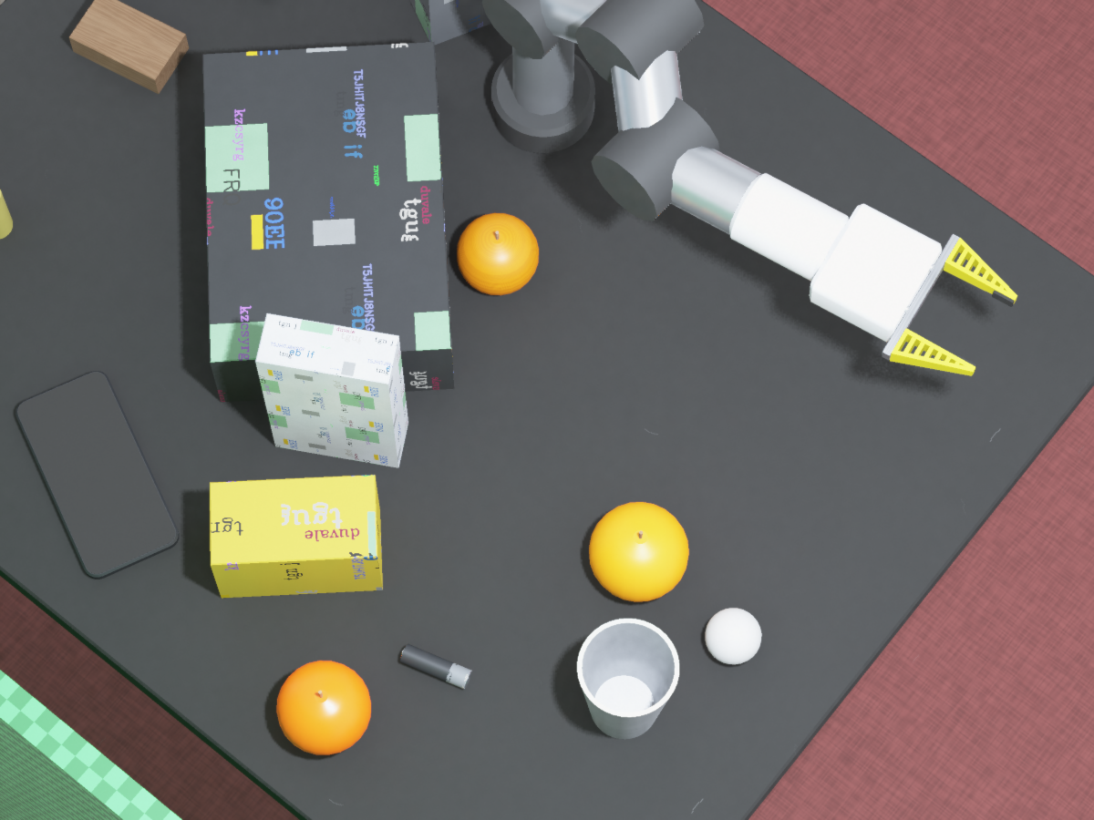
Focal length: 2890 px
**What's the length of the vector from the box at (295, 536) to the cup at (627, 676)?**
0.8 ft.

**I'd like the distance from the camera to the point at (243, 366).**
6.8 ft.

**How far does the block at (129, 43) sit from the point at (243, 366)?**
1.0 ft.

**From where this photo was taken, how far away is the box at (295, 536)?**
6.6 ft.

